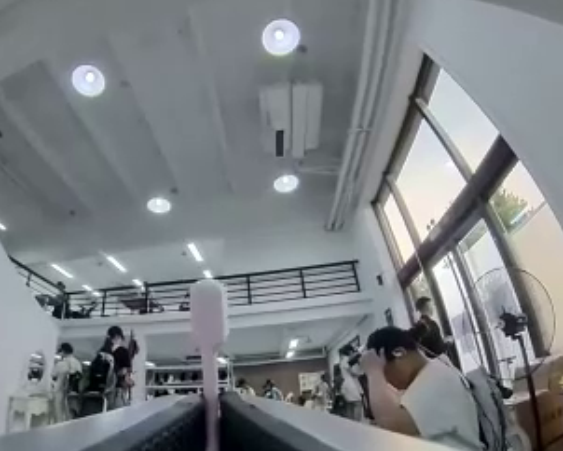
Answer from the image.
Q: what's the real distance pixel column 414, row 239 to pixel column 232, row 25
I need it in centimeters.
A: Approximately 437.9 centimeters.
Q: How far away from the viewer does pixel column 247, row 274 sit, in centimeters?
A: Approximately 620.2 centimeters.
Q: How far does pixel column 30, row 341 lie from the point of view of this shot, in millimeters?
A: Approximately 2934 millimeters.
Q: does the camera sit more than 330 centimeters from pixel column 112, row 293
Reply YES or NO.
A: YES.
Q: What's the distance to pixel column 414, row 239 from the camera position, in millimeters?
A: Approximately 4582 millimeters.
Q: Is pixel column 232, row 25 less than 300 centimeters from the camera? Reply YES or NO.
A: NO.
